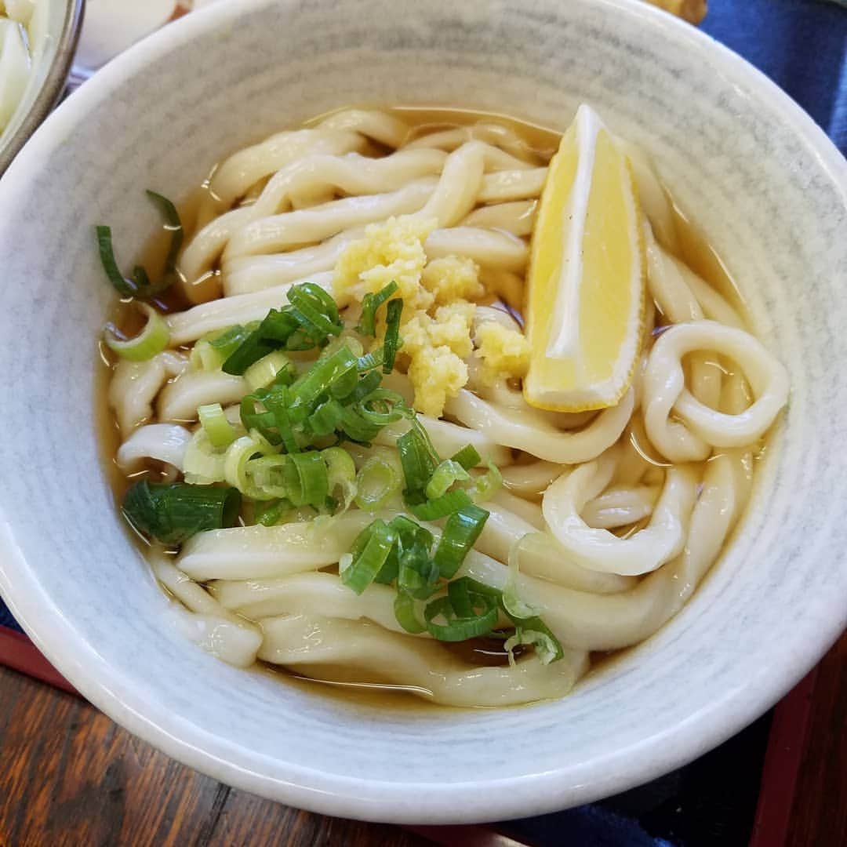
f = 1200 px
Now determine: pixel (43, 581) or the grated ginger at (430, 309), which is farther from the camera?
My answer is the grated ginger at (430, 309).
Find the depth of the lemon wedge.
I'd say 235 mm.
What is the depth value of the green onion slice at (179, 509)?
Estimated at 230 mm.
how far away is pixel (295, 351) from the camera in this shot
238 mm from the camera.
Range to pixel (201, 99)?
Pixel (201, 99) sits about 252 mm away.
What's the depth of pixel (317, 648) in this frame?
225 mm.
